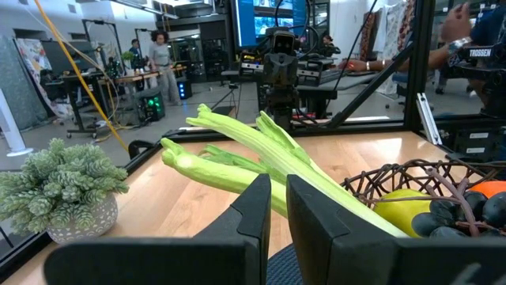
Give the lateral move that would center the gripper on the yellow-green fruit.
right 102 mm

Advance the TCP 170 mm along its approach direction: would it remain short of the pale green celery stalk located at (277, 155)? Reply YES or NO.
NO

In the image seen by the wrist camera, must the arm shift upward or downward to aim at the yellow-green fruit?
down

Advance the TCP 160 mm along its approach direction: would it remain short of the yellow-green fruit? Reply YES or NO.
NO

